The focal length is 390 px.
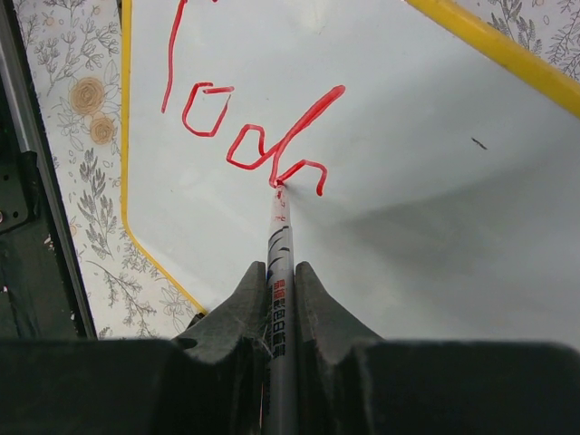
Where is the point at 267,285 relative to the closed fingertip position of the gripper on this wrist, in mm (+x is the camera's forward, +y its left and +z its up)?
(-18, 4, -3)

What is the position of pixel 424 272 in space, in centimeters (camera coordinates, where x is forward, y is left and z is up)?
(17.5, -6.0, -2.5)

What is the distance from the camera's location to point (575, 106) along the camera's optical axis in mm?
110

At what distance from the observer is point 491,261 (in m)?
0.15

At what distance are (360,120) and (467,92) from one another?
0.04 meters

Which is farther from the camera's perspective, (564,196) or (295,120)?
(295,120)

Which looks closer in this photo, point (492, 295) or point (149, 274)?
point (492, 295)

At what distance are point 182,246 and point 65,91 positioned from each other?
0.787 feet

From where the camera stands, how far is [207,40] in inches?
6.96

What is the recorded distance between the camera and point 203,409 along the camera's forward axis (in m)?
0.05

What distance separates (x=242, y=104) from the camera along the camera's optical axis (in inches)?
7.29

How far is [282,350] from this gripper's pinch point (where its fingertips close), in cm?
4.7

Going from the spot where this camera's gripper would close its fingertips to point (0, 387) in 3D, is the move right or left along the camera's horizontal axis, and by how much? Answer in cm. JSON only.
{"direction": "left", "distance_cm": 2.0}

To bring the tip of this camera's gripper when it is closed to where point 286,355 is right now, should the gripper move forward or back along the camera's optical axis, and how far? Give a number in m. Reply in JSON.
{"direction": "back", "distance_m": 0.046}

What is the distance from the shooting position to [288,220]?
166mm

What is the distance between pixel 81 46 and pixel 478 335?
436 mm

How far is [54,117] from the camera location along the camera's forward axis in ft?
1.29

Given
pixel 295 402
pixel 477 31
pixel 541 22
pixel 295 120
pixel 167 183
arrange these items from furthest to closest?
pixel 541 22, pixel 167 183, pixel 295 120, pixel 477 31, pixel 295 402

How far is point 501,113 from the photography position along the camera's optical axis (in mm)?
126

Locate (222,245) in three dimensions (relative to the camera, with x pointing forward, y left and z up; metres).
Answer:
(0.254, 0.044, -0.018)

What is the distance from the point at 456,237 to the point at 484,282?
2.2 centimetres

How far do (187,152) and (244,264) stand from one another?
7.8 cm

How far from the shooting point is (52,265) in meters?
0.38

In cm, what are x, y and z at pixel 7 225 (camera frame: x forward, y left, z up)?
(38.3, 28.2, -0.8)

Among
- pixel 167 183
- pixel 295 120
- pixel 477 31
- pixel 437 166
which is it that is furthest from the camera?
pixel 167 183

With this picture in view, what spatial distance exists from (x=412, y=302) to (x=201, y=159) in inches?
5.34

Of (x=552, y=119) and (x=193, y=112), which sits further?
(x=193, y=112)
